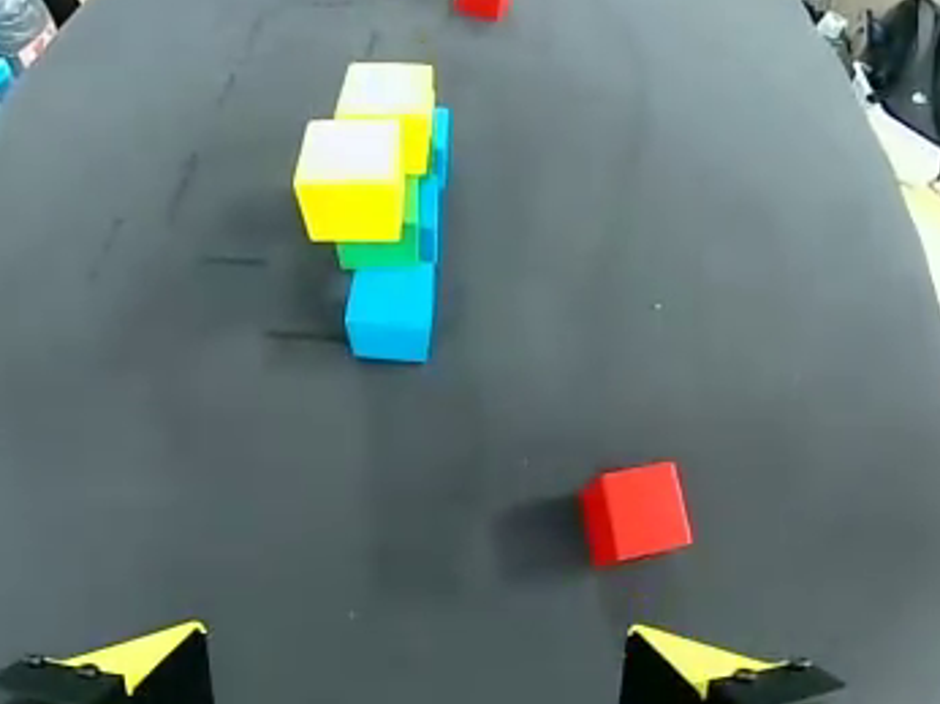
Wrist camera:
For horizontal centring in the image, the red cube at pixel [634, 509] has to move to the left.
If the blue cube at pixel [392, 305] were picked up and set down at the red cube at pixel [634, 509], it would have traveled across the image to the right.
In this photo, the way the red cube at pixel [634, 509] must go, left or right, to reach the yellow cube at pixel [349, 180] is left.
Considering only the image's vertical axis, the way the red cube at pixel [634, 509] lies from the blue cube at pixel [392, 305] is down.
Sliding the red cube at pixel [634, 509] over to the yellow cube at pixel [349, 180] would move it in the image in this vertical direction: up.
